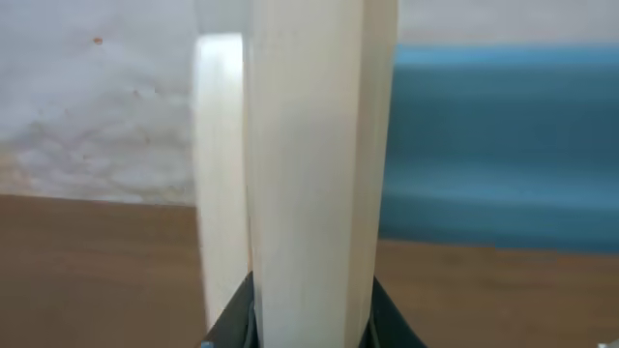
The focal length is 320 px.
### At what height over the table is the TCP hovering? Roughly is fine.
21 centimeters

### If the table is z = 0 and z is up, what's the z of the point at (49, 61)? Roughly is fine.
22 centimeters

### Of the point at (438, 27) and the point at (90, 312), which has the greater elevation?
The point at (438, 27)

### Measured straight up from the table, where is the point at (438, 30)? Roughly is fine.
25 centimeters

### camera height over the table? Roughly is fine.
29 centimeters

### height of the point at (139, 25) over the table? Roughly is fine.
26 centimeters

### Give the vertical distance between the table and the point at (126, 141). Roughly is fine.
11 centimeters

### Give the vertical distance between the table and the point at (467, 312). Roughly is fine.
0 centimeters

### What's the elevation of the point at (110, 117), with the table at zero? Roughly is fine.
15 centimeters

